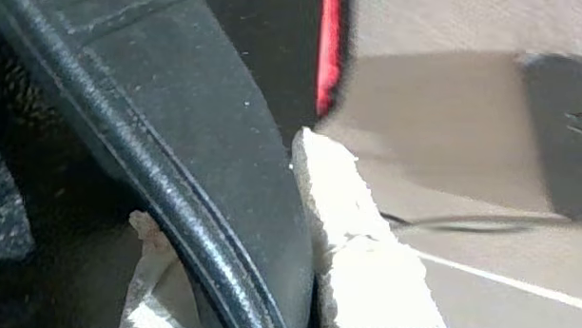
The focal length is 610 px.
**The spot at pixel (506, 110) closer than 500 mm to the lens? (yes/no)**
yes

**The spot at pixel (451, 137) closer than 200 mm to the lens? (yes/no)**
no

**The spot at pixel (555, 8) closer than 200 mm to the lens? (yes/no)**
no

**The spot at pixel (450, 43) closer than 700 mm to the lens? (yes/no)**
yes

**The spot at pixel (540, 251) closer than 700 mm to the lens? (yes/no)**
yes

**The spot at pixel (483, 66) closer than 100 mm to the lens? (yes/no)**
no

